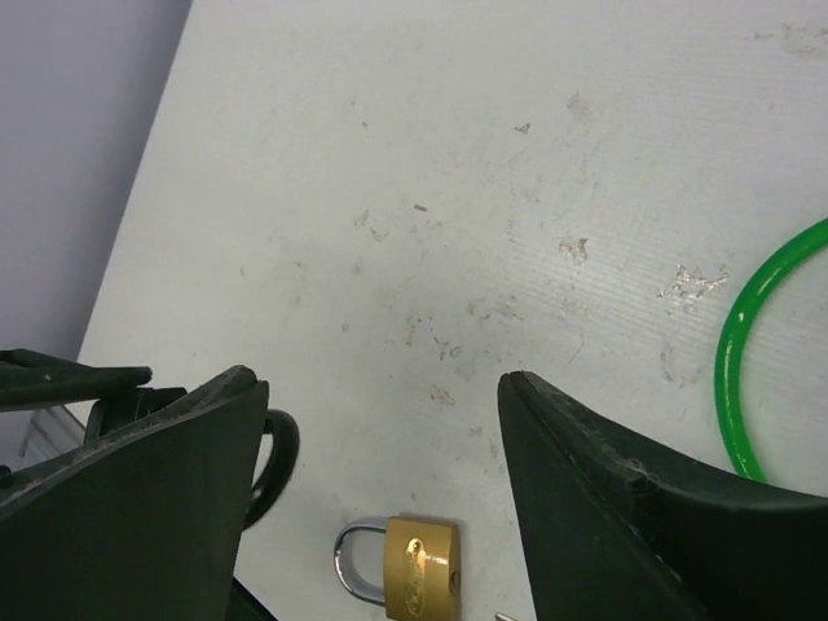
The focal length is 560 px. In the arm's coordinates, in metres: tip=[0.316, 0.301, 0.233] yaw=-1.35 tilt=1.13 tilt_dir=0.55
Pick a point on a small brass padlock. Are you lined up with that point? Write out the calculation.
Small brass padlock: at (419, 594)
Going straight down, the gripper lands at: (596, 390)
Offset right in the picture ≈ -0.114 m
Offset up in the picture ≈ -0.131 m
Picture right, in the arm's axes = (cos(yaw), sin(yaw)) = (cos(-1.35), sin(-1.35)) = (0.219, -0.976)
Picture up, in the arm's axes = (-sin(yaw), cos(yaw)) = (0.976, 0.219)
Move = offset right * picture right + offset up * picture up = -0.114 * (0.219, -0.976) + (-0.131) * (0.976, 0.219) = (-0.153, 0.083) m
Target = tip + move = (0.316, 0.301) + (-0.153, 0.083) = (0.163, 0.384) m
Distance to move = sqrt((-0.153)^2 + 0.083^2) = 0.174 m
Lined up (within 0.02 m)? 0.174 >= 0.02, so no
